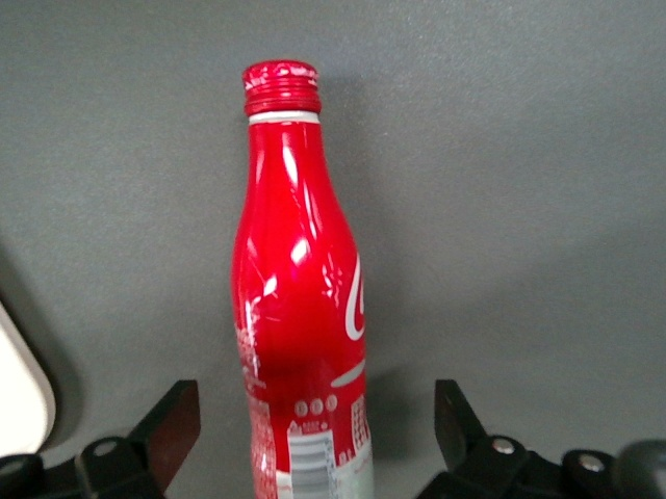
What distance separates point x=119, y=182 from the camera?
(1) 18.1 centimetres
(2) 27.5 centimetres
1
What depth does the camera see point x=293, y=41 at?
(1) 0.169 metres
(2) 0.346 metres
1
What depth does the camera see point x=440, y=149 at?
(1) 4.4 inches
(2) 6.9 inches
2
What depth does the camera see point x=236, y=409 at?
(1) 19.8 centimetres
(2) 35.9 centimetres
1
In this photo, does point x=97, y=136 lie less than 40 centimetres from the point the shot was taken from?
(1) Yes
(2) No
1
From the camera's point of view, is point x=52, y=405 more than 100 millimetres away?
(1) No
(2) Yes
2
